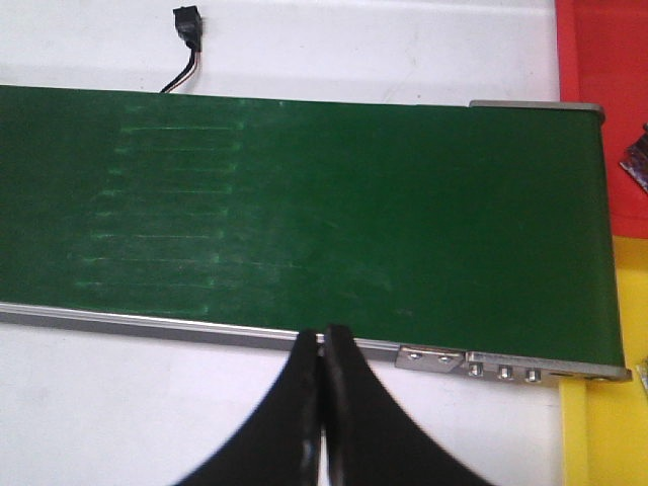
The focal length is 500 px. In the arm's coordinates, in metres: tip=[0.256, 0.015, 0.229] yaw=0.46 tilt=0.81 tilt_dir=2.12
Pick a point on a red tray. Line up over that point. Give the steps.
Red tray: at (601, 32)
Going straight down, the gripper lands at: (361, 421)
Gap right in the image ≈ 0.206 m
Gap up in the image ≈ 0.294 m
Image right, in the arm's axes = (cos(yaw), sin(yaw)) = (cos(0.46), sin(0.46)) = (0.896, 0.444)
Image up, in the arm's axes = (-sin(yaw), cos(yaw)) = (-0.444, 0.896)
Move = gap right × image right + gap up × image up = 0.206 × (0.896, 0.444) + 0.294 × (-0.444, 0.896) = (0.054, 0.355) m
Goal = tip + move = (0.256, 0.015) + (0.054, 0.355) = (0.310, 0.370) m
Length of the move = √(0.054² + 0.355²) = 0.359 m
Lined up before moving (within 0.02 m)? 0.359 ≥ 0.02, so no
